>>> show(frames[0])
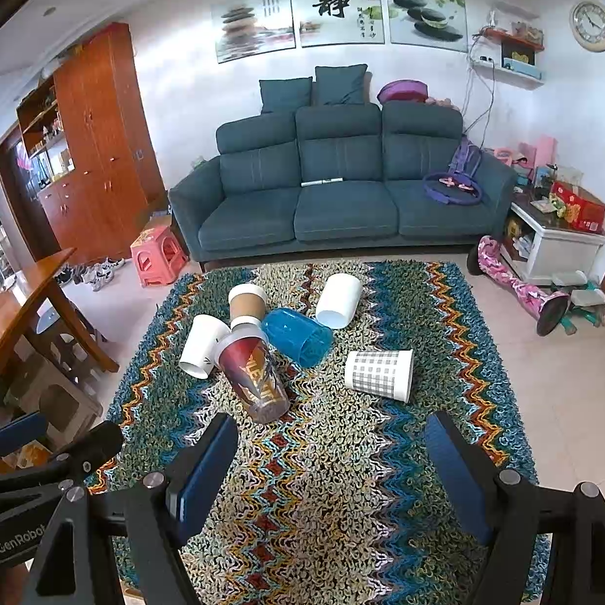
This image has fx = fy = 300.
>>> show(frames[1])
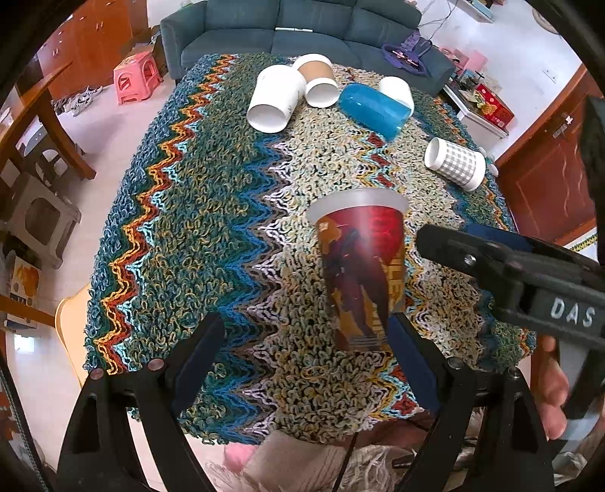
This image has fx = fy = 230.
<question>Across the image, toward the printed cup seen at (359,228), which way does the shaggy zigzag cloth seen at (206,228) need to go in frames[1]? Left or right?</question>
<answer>right</answer>
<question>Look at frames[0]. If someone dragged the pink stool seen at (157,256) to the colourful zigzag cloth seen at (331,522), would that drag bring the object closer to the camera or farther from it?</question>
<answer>closer</answer>
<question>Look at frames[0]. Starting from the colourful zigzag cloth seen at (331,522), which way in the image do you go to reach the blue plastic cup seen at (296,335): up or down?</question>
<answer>up</answer>
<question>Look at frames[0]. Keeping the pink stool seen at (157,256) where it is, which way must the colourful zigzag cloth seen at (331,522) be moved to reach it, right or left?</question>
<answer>left</answer>
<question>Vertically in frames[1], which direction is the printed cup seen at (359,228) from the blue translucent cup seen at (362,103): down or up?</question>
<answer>down</answer>
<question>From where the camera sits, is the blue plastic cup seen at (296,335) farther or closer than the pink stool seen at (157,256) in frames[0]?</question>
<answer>closer</answer>
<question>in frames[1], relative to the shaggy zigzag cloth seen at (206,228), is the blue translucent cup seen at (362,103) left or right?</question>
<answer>right</answer>
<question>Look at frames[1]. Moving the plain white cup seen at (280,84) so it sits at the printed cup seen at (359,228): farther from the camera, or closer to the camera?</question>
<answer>closer</answer>
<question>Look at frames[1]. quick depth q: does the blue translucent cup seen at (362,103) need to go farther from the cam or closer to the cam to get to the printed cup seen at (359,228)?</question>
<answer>closer</answer>
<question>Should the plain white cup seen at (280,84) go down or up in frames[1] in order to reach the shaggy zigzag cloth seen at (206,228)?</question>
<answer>down</answer>
